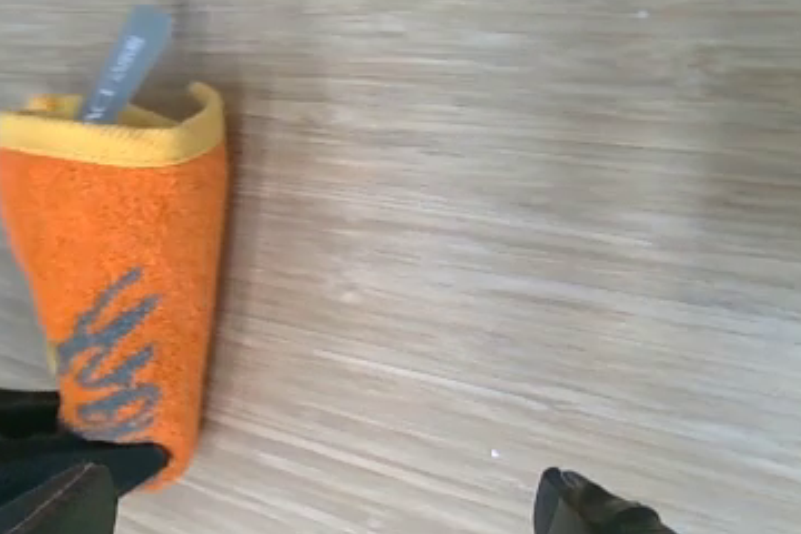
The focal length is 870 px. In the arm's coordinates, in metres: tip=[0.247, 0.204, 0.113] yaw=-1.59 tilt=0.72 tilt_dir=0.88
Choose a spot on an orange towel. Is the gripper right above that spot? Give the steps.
Orange towel: pixel (112, 210)
Where the gripper would land: (544, 311)
Error right in the picture ≈ -0.103 m
Error up in the picture ≈ 0.020 m
Picture right, in the arm's axes = (cos(yaw), sin(yaw)) = (cos(-1.59), sin(-1.59)) = (-0.019, -1.000)
Picture up, in the arm's axes = (-sin(yaw), cos(yaw)) = (1.000, -0.019)
Move = error right · picture right + error up · picture up = -0.103 · (-0.019, -1.000) + 0.020 · (1.000, -0.019) = (0.022, 0.103) m
New position = tip + move = (0.247, 0.204) + (0.022, 0.103) = (0.269, 0.307) m
Length of the move = √(0.022² + 0.103²) = 0.105 m
Lined up (within 0.02 m)? 0.105 ≥ 0.02, so no
